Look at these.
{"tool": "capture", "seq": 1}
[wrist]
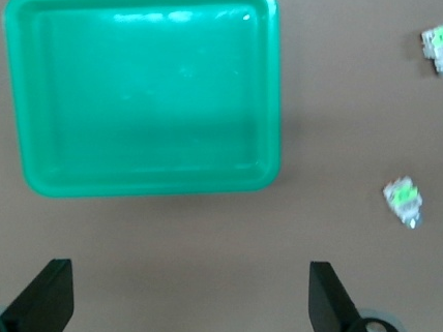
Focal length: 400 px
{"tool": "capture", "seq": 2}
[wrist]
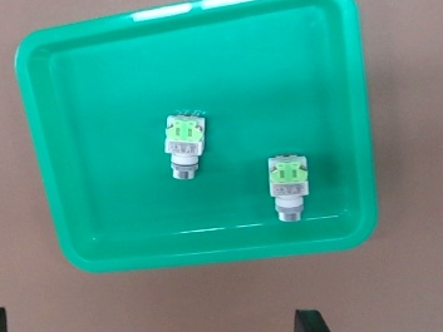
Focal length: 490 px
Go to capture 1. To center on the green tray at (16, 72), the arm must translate left.
